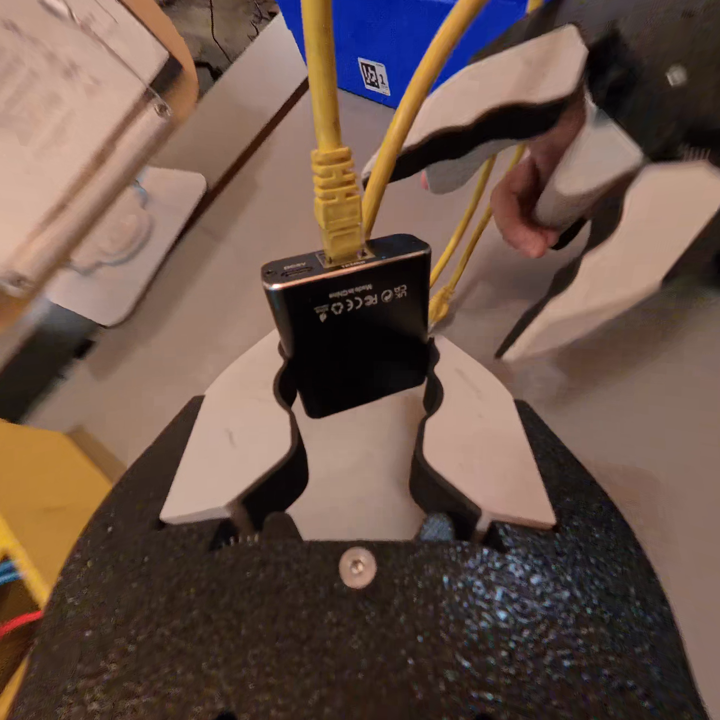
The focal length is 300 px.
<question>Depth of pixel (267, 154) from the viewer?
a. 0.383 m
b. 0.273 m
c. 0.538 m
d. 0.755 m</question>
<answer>a. 0.383 m</answer>
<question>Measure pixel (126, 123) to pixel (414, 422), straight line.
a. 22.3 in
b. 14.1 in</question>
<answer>b. 14.1 in</answer>
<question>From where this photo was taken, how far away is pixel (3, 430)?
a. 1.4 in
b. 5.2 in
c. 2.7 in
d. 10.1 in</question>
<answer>d. 10.1 in</answer>
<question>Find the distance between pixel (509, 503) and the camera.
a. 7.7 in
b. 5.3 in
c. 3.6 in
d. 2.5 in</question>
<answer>d. 2.5 in</answer>
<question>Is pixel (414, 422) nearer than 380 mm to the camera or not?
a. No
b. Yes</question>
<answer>b. Yes</answer>
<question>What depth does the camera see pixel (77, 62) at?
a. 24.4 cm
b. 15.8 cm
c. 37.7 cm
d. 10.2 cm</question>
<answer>a. 24.4 cm</answer>
